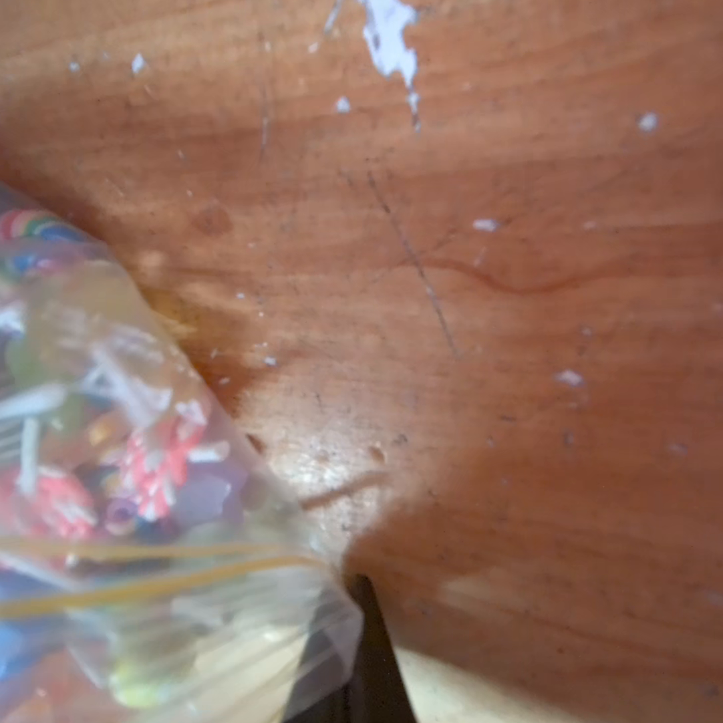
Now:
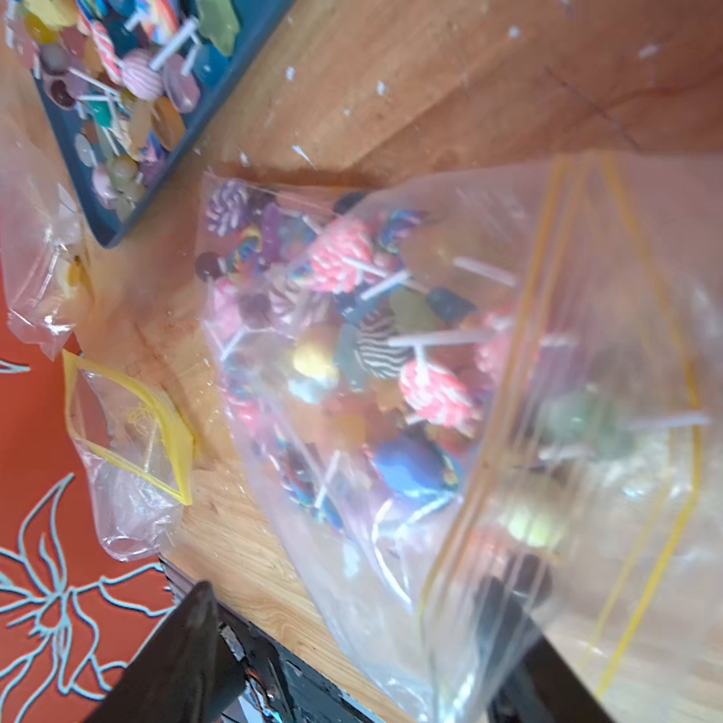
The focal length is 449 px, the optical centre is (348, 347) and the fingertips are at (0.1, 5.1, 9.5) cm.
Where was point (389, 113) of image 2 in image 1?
[142, 108]
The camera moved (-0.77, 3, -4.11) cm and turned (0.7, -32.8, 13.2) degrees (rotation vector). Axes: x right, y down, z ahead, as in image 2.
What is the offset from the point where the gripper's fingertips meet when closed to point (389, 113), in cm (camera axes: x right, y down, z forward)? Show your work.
In image 1: (142, 108)
Lens distortion: small, but non-square pixels can throw off triangulation
Depth: about 14.5 cm
Right of the camera: about 1.3 cm
Down from the camera: about -7.0 cm
From the fingertips = (right, down, depth) - fingertips = (1.3, -7.0, 14.5) - (0.1, 5.1, 9.5) = (1.2, -12.1, 5.0) cm
Would closing now pinch that exact spot? no
